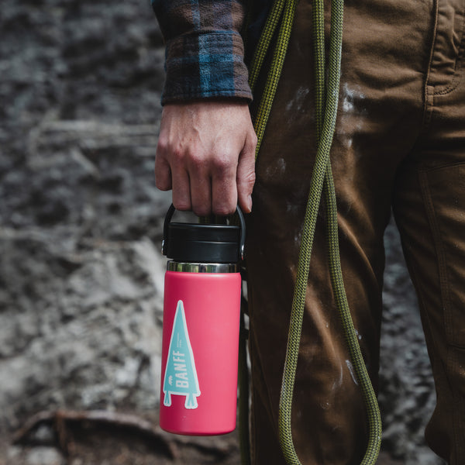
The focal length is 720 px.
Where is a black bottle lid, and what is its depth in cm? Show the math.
Position in the image: (203, 241)
Edges: (163, 239), (243, 243)
Size in pixels = √((243 - 163)² + (243 - 239)²) = 80 px
True size ≈ 7.4 cm
Distance from the camera = focal length · true size / size in pixels = 720 · 7.4 / 80 = 66.6 cm
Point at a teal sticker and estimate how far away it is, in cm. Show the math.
Position in the image: (180, 364)
Edges: (179, 301), (186, 408)
Size in pixels = √((186 - 179)² + (408 - 301)²) = 107 px
True size ≈ 9.7 cm
Distance from the camera = focal length · true size / size in pixels = 720 · 9.7 / 107 = 65.3 cm
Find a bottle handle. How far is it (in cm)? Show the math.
Position in the image: (240, 222)
Edges: (163, 227), (245, 233)
Size in pixels = √((245 - 163)² + (233 - 227)²) = 82 px
True size ≈ 8.1 cm
Distance from the camera = focal length · true size / size in pixels = 720 · 8.1 / 82 = 71.1 cm
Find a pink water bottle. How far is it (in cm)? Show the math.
Position in the image: (200, 326)
Edges: (197, 435), (204, 224)
Size in pixels = √((204 - 197)² + (435 - 224)²) = 211 px
True size ≈ 19.3 cm
Distance from the camera = focal length · true size / size in pixels = 720 · 19.3 / 211 = 65.9 cm
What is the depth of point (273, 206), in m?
0.696
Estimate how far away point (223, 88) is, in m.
0.652
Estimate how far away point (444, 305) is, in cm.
67.6
